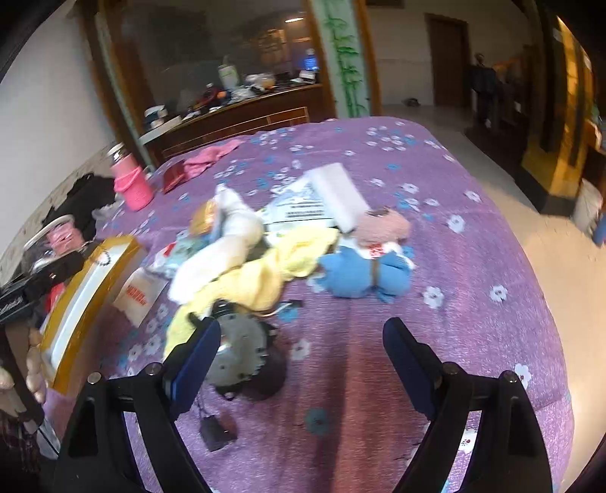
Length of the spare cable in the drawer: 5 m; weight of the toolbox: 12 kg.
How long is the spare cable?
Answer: 5 m.
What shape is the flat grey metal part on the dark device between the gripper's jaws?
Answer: Round, like a disc.
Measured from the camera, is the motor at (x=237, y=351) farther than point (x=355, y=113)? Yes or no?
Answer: no
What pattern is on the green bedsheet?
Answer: The sheet is purple, with flowers.
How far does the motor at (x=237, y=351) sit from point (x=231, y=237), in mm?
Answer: 97
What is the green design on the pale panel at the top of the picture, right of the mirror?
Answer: It is a picture of a leafy, bamboo-like plant.
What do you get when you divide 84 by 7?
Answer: Dividing 84 by 7 gives 12.
